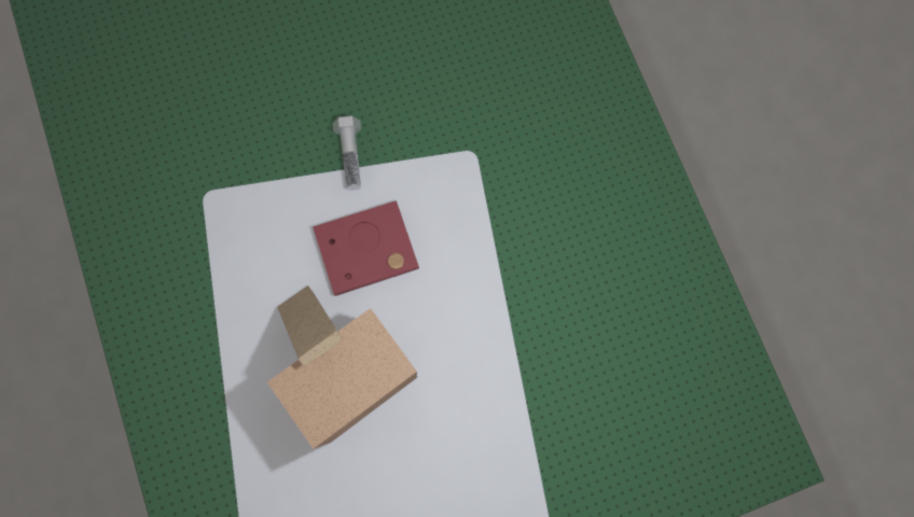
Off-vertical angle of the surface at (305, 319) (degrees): 30
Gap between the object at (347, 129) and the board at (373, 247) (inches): 1.2
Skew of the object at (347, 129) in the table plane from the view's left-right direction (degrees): 82
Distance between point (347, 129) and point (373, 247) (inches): 6.1
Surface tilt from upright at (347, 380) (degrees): 90
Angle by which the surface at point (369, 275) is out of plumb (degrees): 89
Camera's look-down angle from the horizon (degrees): 77
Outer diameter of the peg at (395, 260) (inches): 0.8
